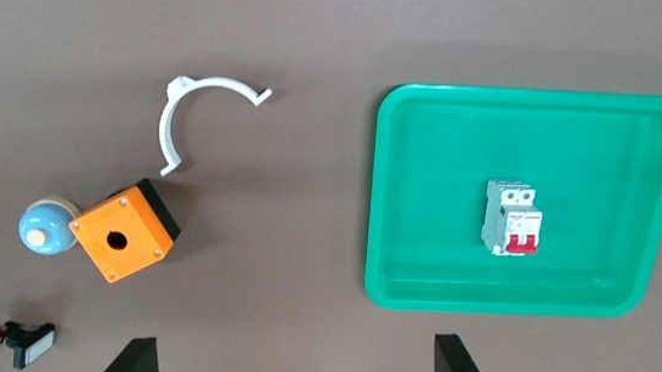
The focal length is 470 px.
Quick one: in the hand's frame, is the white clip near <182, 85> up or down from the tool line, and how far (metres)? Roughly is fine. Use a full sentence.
The TCP, moving up or down in the end effector's frame to center on the white clip near <182, 85>, needs to go 0.11m up.

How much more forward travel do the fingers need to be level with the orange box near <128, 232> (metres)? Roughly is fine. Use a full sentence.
The gripper's remaining advance to be level with the orange box near <128, 232> is 0.32m.

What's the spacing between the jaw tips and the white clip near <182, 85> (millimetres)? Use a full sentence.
The gap between the jaw tips and the white clip near <182, 85> is about 384mm.

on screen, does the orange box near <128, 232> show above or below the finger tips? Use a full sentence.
In the image, the orange box near <128, 232> is above the finger tips.

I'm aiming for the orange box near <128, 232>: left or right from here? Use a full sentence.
Relative to the end effector, the orange box near <128, 232> falls on the left.

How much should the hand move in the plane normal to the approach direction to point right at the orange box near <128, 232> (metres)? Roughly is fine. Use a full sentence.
To line the gripper up with the orange box near <128, 232> in its own frame, it should move 0.19m left and 0.04m down.

